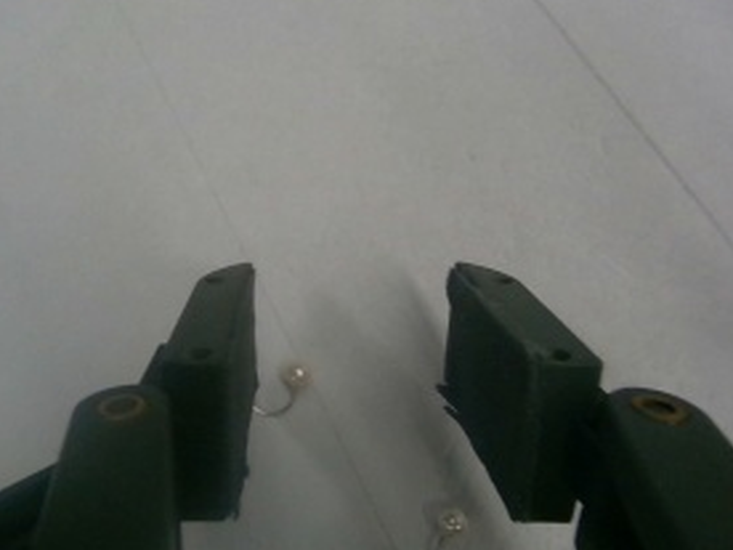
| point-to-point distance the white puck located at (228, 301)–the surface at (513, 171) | not in this picture |
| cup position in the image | can't see any cup |
